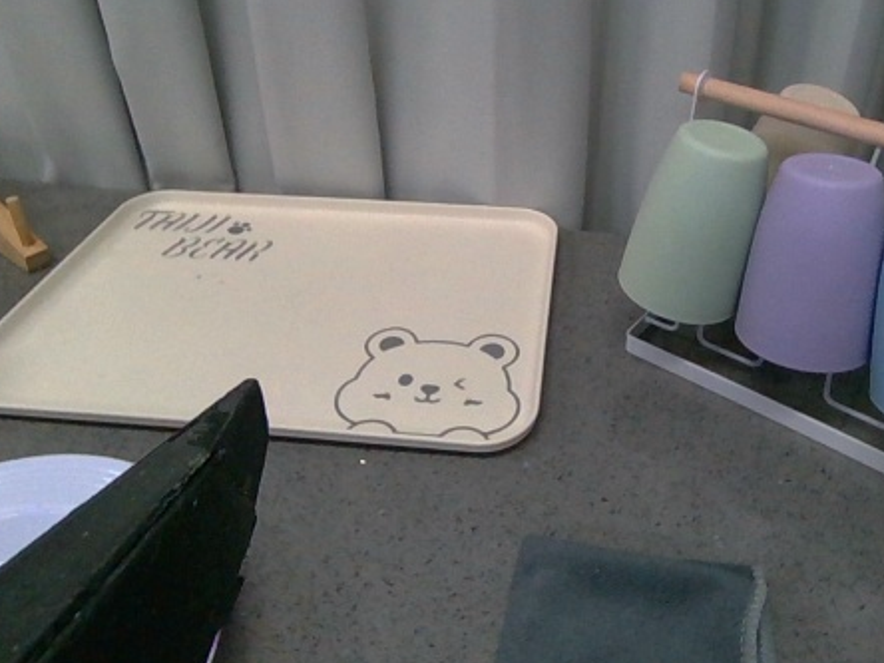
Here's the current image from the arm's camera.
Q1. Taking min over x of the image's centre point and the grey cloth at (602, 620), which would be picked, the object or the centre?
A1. The centre.

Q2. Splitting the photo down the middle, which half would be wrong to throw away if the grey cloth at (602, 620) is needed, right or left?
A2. Right.

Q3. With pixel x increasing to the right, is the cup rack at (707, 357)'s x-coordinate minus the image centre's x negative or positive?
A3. Positive.

